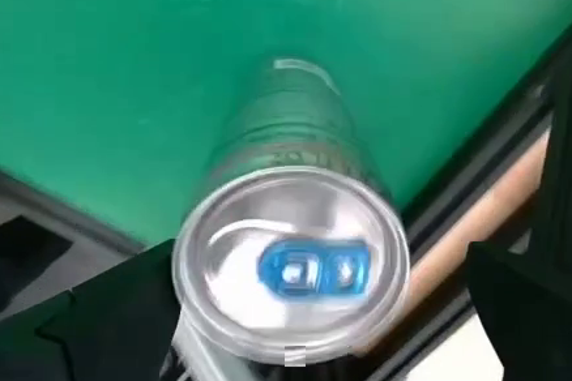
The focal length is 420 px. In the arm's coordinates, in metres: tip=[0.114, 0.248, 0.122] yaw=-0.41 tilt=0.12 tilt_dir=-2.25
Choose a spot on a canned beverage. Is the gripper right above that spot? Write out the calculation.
Canned beverage: pixel (291, 256)
Going straight down, the gripper lands at: (331, 257)
Offset right in the image ~ -0.009 m
Offset up in the image ~ 0.013 m
Image right, in the arm's axes = (cos(yaw), sin(yaw)) = (cos(-0.41), sin(-0.41)) = (0.917, -0.399)
Image up, in the arm's axes = (-sin(yaw), cos(yaw)) = (0.399, 0.917)
Move = offset right * image right + offset up * image up = -0.009 * (0.917, -0.399) + 0.013 * (0.399, 0.917) = (-0.003, 0.016) m
Goal = tip + move = (0.114, 0.248) + (-0.003, 0.016) = (0.111, 0.264) m
Length of the move = sqrt((-0.003)**2 + 0.016**2) = 0.016 m
Lined up (within 0.02 m)? 0.016 < 0.02, so yes
